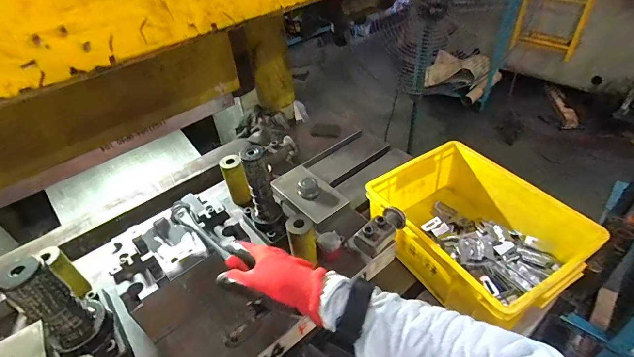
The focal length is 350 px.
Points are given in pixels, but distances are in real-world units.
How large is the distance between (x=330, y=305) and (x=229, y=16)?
29.8cm

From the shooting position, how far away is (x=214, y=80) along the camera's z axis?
1.077ft

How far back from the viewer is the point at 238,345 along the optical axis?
1.615 feet

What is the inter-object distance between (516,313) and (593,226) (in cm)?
24.6

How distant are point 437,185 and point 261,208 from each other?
470mm

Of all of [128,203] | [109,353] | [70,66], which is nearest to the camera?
[70,66]

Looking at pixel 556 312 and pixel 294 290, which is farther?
pixel 556 312

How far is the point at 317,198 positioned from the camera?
2.183 ft

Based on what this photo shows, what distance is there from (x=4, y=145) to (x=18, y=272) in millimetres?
232

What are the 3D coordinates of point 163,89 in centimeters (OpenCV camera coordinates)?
(-13.1, -7.7, 30.0)

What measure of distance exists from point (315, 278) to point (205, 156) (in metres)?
0.684

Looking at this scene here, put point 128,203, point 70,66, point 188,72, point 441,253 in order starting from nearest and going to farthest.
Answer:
point 70,66 < point 188,72 < point 441,253 < point 128,203

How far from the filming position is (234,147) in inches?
38.67

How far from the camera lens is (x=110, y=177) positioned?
113.4 cm

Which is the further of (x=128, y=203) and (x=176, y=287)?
(x=128, y=203)

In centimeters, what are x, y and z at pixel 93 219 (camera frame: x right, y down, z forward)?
(-51.2, 9.4, 80.4)

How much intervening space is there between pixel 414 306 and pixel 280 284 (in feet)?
0.463

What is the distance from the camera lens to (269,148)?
77.1 cm

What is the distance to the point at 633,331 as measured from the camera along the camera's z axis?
0.797 metres

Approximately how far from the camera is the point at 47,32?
3.87 inches

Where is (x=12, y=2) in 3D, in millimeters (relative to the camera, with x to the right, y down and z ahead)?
(-79, -46, 91)

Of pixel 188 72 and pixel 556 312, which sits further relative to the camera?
pixel 556 312

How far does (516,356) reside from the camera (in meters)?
0.307
